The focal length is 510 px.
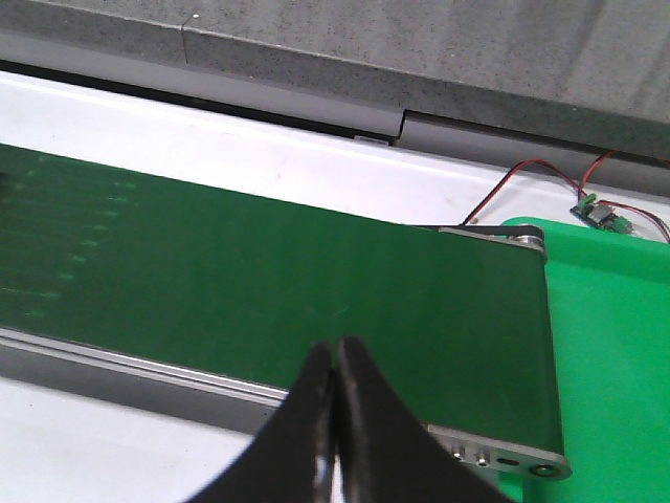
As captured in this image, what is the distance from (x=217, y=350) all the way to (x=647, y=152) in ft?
1.43

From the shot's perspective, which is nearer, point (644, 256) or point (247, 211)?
point (247, 211)

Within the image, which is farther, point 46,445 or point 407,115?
point 407,115

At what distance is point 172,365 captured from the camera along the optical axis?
29.4 cm

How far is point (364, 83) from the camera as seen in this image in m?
0.50

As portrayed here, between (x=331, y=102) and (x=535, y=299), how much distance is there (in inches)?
11.86

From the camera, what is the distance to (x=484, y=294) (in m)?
0.35

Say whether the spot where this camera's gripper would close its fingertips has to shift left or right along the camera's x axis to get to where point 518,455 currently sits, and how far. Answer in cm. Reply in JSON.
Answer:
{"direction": "right", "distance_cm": 9.7}

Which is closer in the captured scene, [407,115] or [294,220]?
[294,220]

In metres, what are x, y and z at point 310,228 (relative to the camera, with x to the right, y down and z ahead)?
(-0.015, -0.008, 0.372)

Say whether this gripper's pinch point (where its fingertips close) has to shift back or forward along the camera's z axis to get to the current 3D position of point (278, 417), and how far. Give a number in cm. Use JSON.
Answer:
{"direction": "back", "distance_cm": 3.6}

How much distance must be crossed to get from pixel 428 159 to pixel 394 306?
258 mm

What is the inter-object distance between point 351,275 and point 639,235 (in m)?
0.32

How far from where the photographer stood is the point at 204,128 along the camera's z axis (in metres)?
0.55

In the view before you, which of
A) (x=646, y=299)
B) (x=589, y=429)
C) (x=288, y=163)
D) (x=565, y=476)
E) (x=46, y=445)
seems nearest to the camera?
(x=565, y=476)

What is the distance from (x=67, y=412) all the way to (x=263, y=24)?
15.22 inches

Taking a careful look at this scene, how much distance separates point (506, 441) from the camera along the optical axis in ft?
0.92

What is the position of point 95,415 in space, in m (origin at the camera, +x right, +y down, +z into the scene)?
(-0.154, 0.115, 0.340)

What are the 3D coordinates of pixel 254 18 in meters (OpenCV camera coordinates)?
(-0.077, -0.223, 0.525)

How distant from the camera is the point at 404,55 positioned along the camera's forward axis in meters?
0.51

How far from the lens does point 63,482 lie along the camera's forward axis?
311 millimetres

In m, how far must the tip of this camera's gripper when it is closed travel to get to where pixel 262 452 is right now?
0.05

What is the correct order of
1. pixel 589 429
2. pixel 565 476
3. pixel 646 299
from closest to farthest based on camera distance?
1. pixel 565 476
2. pixel 589 429
3. pixel 646 299

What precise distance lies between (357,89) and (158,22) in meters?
0.20

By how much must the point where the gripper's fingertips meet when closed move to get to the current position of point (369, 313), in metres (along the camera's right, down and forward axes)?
(0.021, 0.015, 0.211)

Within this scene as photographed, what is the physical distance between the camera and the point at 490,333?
325 mm

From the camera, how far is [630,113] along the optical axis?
0.47m
